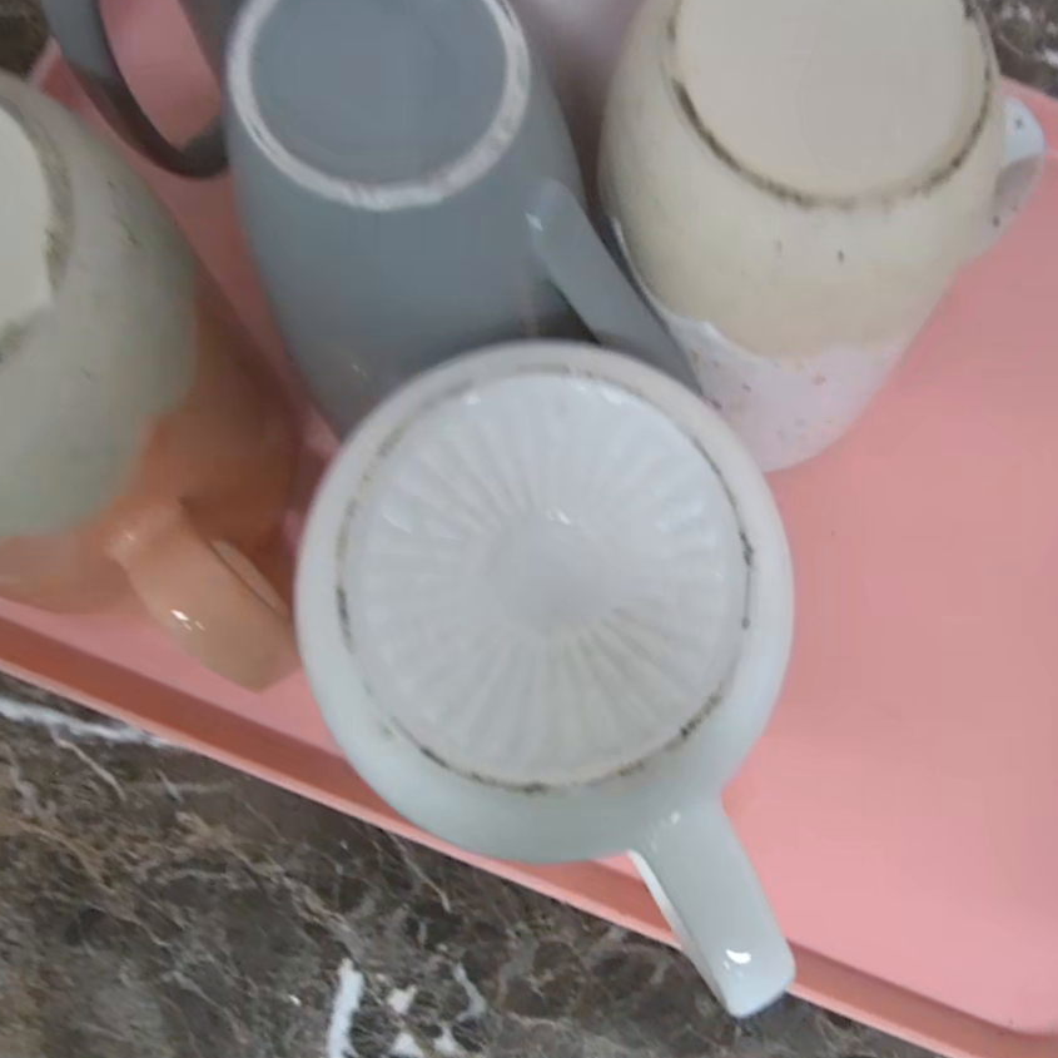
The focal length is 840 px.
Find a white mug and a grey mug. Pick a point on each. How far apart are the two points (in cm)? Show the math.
White mug: pixel (546, 597), depth ≈ 14.8 cm
Grey mug: pixel (383, 155), depth ≈ 14.6 cm
Difference in the image plane ≈ 7.7 cm
Depth difference = 14.8 - 14.6 = 0.2 cm
Total distance = √(difference in the image plane² + depth difference²) = √(7.7² + 0.2²) = 7.7 cm
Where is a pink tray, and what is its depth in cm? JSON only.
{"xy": [1019, 675], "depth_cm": 24.6}
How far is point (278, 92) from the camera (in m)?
0.146
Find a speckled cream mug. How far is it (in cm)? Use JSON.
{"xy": [813, 143], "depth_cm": 16.2}
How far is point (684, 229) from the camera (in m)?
0.170
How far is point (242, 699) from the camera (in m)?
0.225
